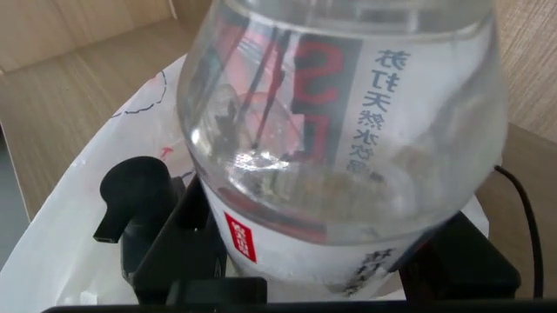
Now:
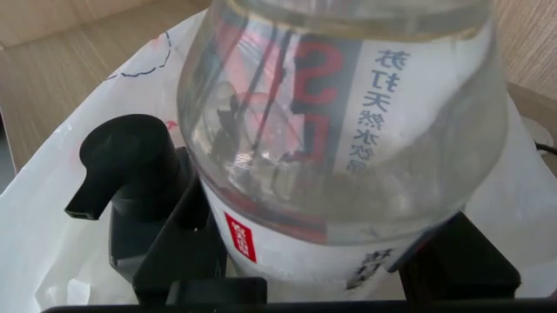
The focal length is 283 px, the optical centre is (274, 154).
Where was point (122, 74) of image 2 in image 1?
[125, 112]
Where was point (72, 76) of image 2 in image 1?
[71, 100]
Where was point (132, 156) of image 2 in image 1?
[141, 192]
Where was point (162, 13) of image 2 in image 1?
[155, 37]
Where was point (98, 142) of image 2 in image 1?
[114, 180]
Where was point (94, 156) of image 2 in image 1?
[111, 192]
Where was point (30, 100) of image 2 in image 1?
[32, 124]
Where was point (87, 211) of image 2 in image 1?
[110, 237]
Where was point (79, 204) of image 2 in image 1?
[103, 231]
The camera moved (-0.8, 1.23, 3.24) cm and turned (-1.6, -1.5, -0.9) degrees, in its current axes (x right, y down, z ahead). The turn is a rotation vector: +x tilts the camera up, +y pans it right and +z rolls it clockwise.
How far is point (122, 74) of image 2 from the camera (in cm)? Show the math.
In image 1: (125, 112)
Lens distortion: small
With the camera's turn undone = (125, 112) rotated by (1.6, 1.5, 0.9) degrees = (134, 102)
Disparity in y = 102 - 74 = 28 px
Pixels from centre = 102 - 154 = -52 px
Depth = (focal length * move down - pixels from centre * move ahead) / disparity = (283 * 1.23 - (-52) * 3.24) / 28 = (348.09 - (-168.48)) / 28 = 516.57 / 28 = 18.4 cm
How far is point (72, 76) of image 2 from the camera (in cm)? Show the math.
In image 1: (71, 100)
Lens distortion: small
With the camera's turn undone = (71, 100) rotated by (1.6, 1.5, 0.9) degrees = (82, 90)
Disparity in y = 90 - 76 = 14 px
Pixels from centre = 90 - 154 = -64 px
Depth = (focal length * move down - pixels from centre * move ahead) / disparity = (283 * 1.23 - (-64) * 3.24) / 14 = (348.09 - (-207.36)) / 14 = 555.45 / 14 = 39.7 cm
